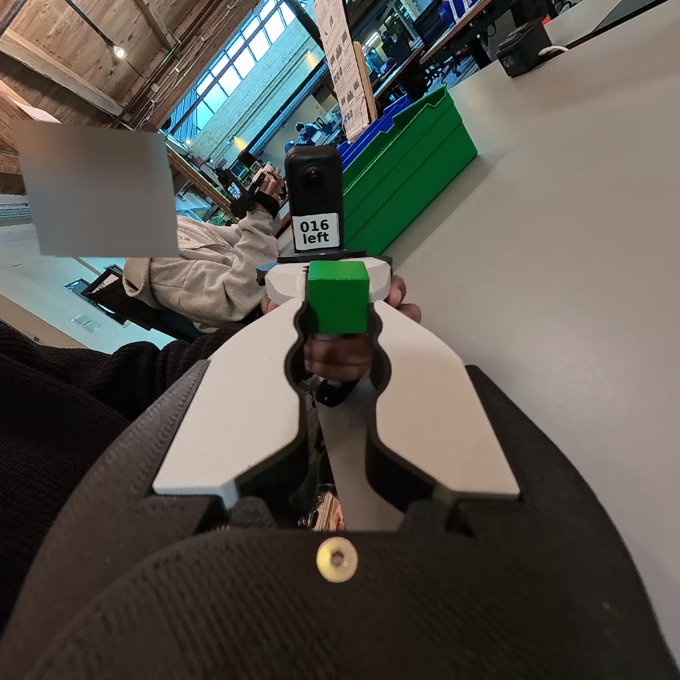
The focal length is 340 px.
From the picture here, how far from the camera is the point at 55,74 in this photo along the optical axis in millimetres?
3381

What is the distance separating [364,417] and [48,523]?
0.232 meters

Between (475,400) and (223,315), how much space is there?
103.8 cm

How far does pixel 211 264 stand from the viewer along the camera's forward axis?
1.039 m

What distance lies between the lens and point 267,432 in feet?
0.249

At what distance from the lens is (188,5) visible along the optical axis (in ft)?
15.159

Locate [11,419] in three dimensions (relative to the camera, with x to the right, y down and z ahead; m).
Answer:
(-0.267, 0.063, 0.282)

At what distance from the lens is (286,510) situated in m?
0.298

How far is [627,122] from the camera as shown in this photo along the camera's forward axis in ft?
0.915

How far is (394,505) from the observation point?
3.11 inches

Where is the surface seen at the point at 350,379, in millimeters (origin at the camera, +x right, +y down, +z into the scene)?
(8, 30, 274)

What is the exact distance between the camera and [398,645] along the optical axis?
4.5 cm

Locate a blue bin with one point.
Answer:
(377, 127)

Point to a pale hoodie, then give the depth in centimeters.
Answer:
[205,277], 102.7 centimeters

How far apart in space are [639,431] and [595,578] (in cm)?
12.8
